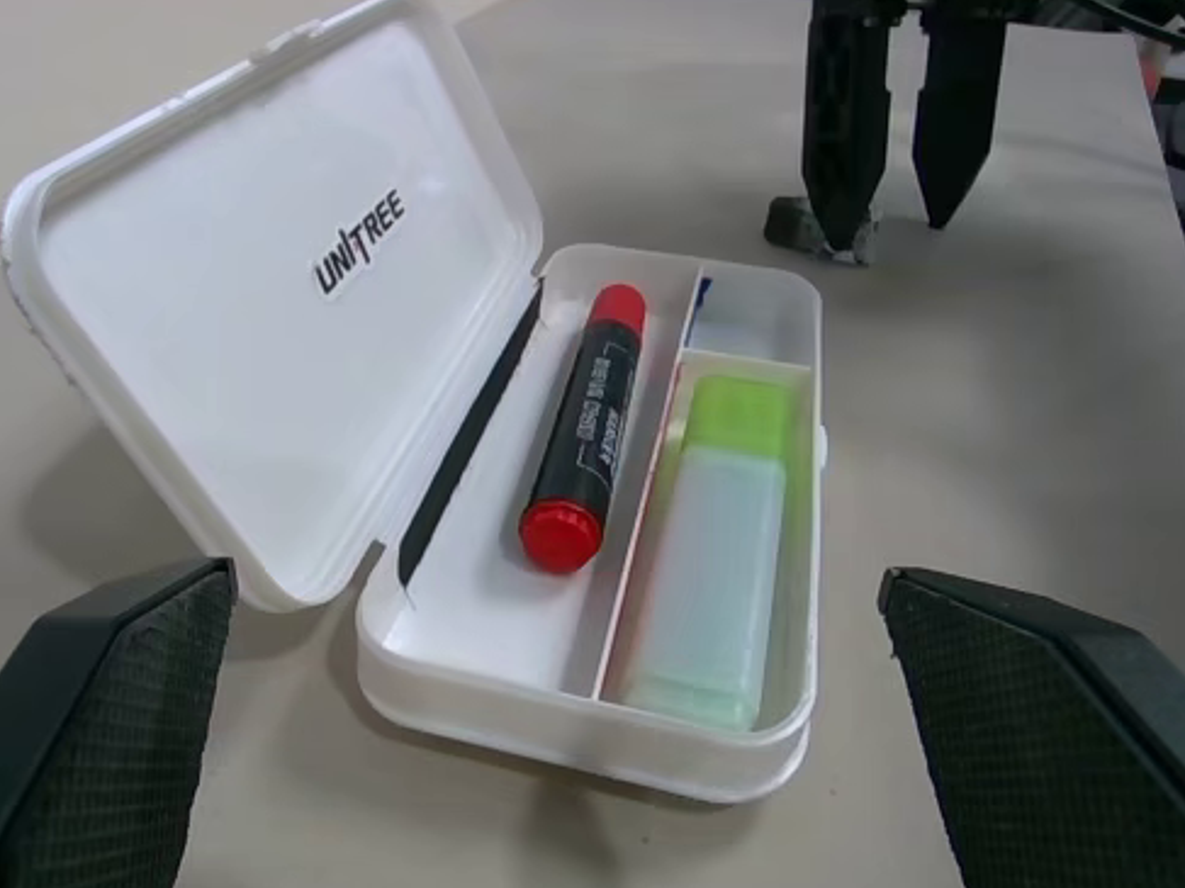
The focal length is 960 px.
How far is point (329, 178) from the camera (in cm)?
22.4
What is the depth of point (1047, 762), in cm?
7.4
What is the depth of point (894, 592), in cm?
10.4
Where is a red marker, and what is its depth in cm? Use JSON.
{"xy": [585, 426], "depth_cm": 23.3}
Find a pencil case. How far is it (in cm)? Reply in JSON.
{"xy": [283, 290], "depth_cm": 20.0}
